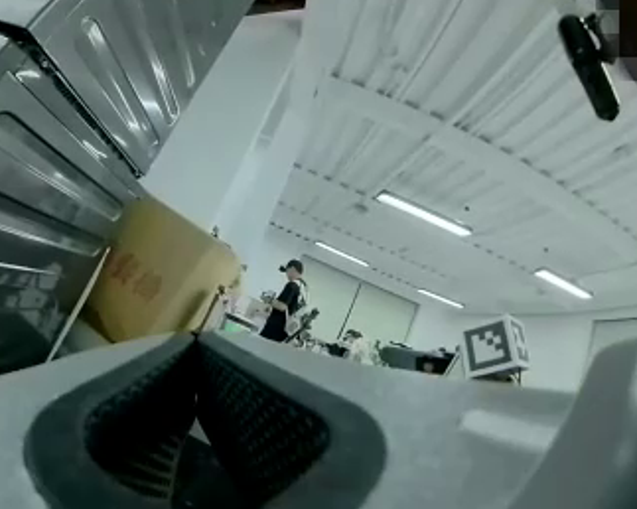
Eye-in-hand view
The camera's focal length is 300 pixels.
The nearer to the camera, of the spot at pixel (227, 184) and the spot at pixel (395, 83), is the spot at pixel (227, 184).
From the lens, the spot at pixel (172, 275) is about 0.79 m away.
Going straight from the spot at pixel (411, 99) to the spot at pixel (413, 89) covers 0.12 m.
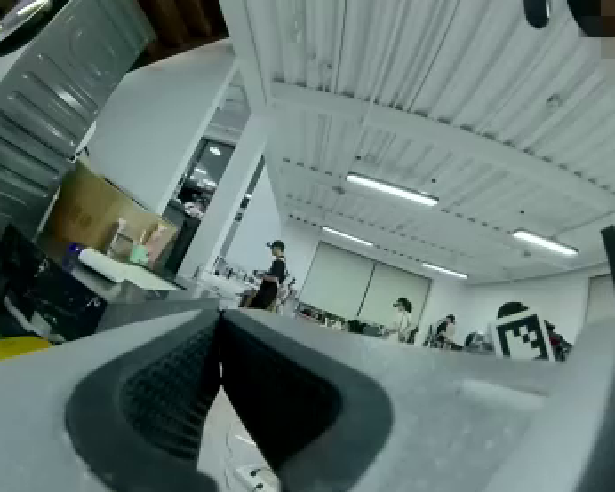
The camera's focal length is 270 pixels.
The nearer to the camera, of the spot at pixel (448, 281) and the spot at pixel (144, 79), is the spot at pixel (144, 79).
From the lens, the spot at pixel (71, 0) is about 0.47 m away.
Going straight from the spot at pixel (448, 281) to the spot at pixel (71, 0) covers 6.34 m.
